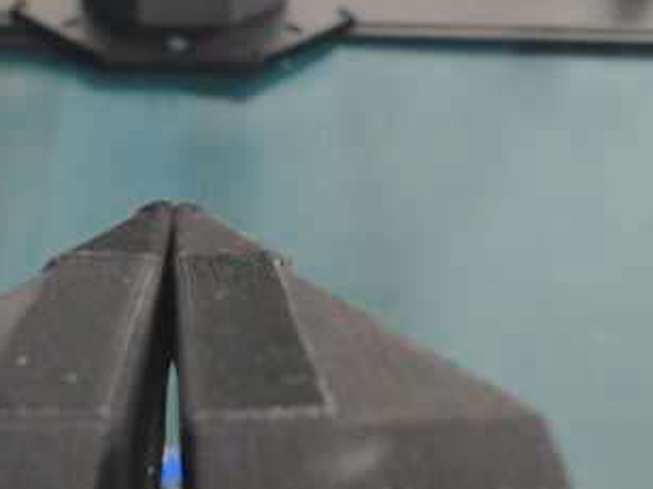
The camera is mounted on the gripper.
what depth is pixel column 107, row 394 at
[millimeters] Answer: 76
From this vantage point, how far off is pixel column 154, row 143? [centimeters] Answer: 70
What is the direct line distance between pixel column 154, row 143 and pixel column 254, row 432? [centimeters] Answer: 64
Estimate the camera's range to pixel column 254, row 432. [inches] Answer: 3
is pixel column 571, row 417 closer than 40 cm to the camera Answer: No
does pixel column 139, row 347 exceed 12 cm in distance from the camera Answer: No
